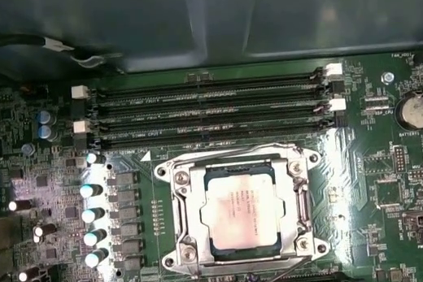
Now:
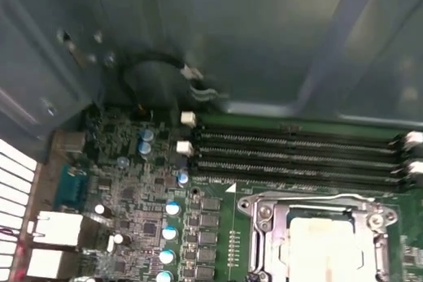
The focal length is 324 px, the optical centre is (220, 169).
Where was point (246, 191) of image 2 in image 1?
[161, 157]
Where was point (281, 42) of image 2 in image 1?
[134, 1]
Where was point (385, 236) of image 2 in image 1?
[306, 181]
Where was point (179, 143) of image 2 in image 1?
[75, 124]
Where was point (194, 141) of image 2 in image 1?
[92, 117]
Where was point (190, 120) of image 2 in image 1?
[82, 95]
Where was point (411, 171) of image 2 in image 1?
[329, 109]
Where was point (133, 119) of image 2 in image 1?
[27, 98]
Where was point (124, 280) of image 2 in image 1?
[59, 265]
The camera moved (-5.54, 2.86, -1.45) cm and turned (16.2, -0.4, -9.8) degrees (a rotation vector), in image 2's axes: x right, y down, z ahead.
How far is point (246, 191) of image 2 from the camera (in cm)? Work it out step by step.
Match in image 1: (161, 157)
Lens distortion: small
Without the rotation = (161, 157) rotated by (-16.2, 0.4, 9.8) degrees = (157, 240)
Parallax in x = 157 − 246 = -89 px
Pixels from centre = 157 − 220 = -63 px
Depth = (focal length × move right − pixels from centre × move ahead) ÷ parallax = (324 × (-5.54) − (-63) × (-1.45)) ÷ (-89) = (-1794.96 − 91.35) ÷ (-89) = -1886.31 ÷ (-89) = 21.2 cm
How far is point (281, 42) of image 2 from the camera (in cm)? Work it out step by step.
Match in image 1: (134, 1)
Lens distortion: small
Without the rotation = (134, 1) rotated by (-16.2, 0.4, 9.8) degrees = (164, 94)
Parallax in x = 164 − 281 = -117 px
Pixels from centre = 164 − 220 = -56 px
Depth = (focal length × move right − pixels from centre × move ahead) ÷ parallax = (324 × (-5.54) − (-56) × (-1.45)) ÷ (-117) = (-1794.96 − 81.2) ÷ (-117) = -1876.16 ÷ (-117) = 16.0 cm
